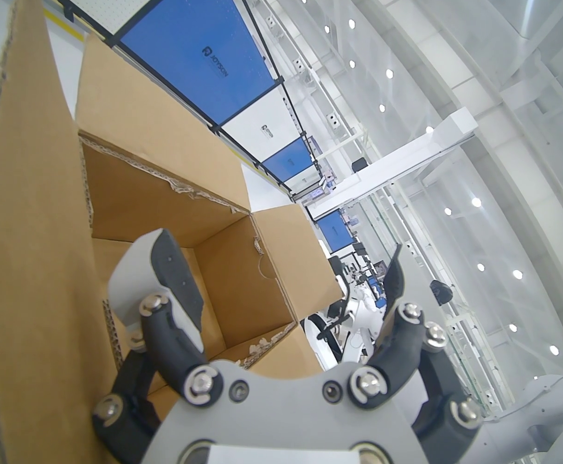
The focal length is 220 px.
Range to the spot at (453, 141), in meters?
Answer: Roughly 4.05m.
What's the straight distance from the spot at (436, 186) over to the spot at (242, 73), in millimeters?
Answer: Roughly 5783mm.
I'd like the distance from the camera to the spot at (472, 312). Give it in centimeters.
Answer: Roughly 574cm.
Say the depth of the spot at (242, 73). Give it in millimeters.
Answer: Roughly 2371mm.
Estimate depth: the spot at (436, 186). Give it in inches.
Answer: Roughly 229in.
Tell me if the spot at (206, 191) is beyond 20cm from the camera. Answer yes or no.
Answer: Yes.
